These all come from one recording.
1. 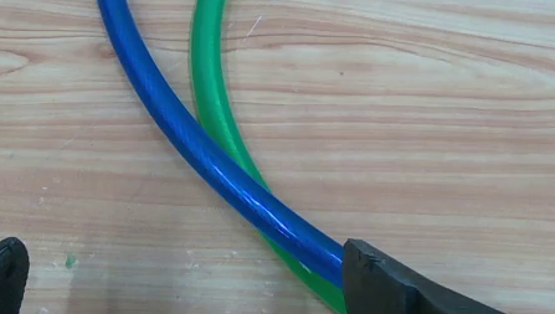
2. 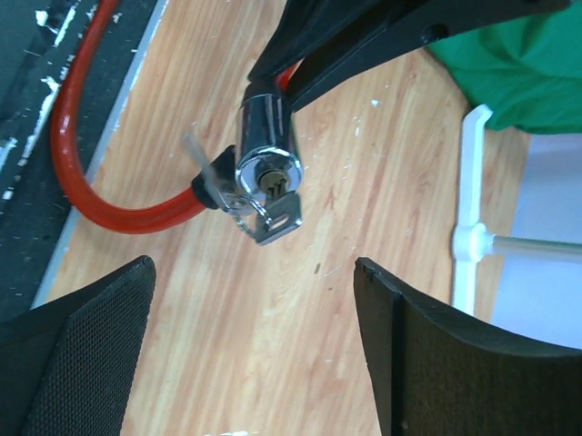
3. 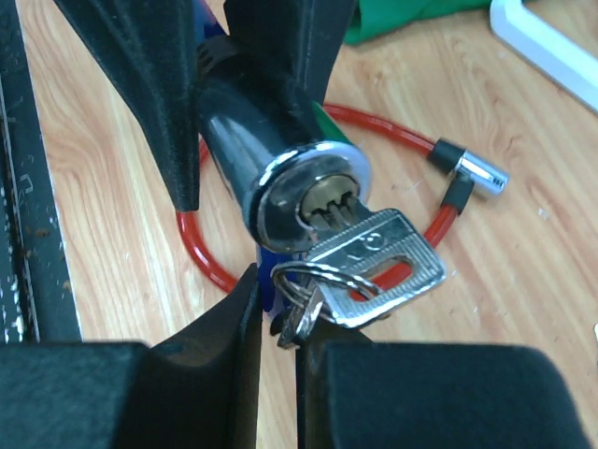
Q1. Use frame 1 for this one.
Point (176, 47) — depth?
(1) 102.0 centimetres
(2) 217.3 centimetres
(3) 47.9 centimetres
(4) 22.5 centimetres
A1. (4)

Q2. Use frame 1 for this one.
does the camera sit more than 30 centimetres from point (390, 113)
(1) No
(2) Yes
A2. (1)

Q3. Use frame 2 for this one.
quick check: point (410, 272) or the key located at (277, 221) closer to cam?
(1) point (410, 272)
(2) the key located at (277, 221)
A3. (2)

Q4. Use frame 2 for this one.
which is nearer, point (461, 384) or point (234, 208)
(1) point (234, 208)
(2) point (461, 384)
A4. (2)

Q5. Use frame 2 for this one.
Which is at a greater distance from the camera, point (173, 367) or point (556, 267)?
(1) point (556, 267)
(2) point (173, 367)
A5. (1)

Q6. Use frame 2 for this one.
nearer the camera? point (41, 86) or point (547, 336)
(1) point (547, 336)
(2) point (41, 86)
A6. (2)

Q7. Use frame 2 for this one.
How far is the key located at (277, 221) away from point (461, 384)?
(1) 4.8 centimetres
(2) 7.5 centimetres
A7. (2)

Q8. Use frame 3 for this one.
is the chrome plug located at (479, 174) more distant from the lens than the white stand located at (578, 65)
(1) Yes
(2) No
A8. (2)

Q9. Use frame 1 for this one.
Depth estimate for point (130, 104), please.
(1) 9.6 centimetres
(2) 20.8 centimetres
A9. (2)

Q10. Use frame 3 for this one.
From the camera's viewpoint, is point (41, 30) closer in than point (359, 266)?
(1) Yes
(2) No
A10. (2)

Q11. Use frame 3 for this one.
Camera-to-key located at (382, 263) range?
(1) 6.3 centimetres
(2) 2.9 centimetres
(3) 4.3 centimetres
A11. (1)

